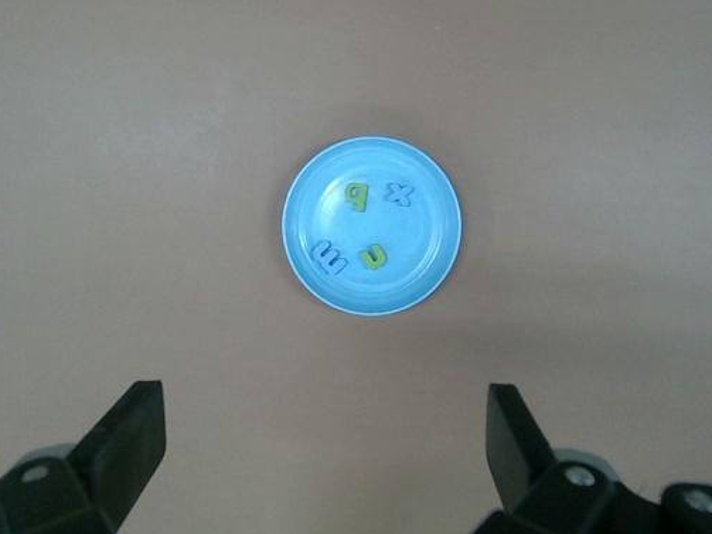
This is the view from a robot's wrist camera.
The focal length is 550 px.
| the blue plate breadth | 19.9 cm |
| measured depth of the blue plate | 63.2 cm |
